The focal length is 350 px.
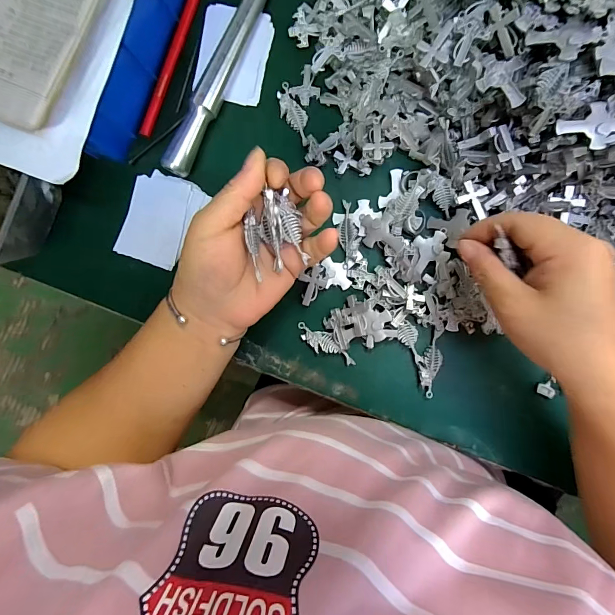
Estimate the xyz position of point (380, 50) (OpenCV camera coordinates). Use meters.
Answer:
(0.059, -0.205, 0.264)

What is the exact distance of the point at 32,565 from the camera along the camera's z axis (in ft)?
0.461

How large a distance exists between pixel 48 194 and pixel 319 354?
0.271 m

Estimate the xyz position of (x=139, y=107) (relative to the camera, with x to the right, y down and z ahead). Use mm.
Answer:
(-145, -174, 298)

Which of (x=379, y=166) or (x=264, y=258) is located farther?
(x=379, y=166)

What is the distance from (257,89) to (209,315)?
21.3cm

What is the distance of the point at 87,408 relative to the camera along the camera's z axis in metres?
0.249

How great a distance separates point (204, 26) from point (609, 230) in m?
0.379

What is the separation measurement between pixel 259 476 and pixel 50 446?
161mm

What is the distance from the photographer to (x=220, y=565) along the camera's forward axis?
14.6 centimetres

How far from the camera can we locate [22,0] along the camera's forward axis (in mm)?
213

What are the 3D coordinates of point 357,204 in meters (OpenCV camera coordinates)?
(0.044, -0.091, 0.298)

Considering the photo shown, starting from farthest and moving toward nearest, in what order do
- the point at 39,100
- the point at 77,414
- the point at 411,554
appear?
the point at 77,414 > the point at 39,100 > the point at 411,554

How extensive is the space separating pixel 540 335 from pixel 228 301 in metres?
0.184

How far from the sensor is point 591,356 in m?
0.182

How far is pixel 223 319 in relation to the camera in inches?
9.13

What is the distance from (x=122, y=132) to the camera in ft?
0.970

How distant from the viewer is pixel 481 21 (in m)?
0.226

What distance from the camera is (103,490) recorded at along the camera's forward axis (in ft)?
0.559

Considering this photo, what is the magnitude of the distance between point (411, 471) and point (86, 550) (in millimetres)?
166

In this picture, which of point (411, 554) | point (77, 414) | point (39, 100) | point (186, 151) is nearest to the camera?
point (411, 554)

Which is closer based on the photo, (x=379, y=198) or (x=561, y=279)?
(x=561, y=279)

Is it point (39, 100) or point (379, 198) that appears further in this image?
point (379, 198)
